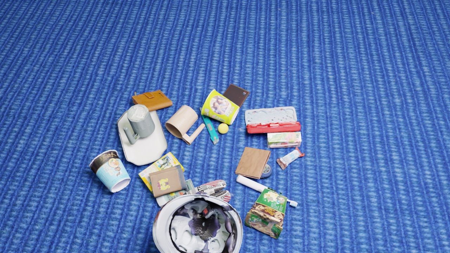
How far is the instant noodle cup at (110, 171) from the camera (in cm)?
112.8
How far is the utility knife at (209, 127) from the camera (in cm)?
126.6
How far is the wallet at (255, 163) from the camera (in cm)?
115.4
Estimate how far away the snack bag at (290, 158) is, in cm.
117.0
